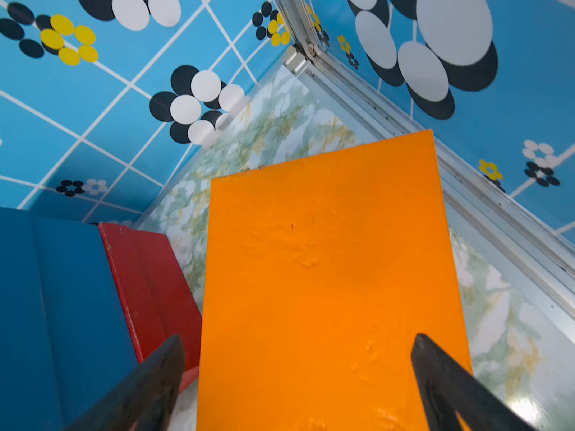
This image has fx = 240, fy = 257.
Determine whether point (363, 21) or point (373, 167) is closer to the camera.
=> Point (373, 167) is the nearer one.
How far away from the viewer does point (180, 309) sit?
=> Close to 0.384 m.
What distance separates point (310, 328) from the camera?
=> It's 0.219 m away.
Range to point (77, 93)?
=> It's about 0.359 m away.
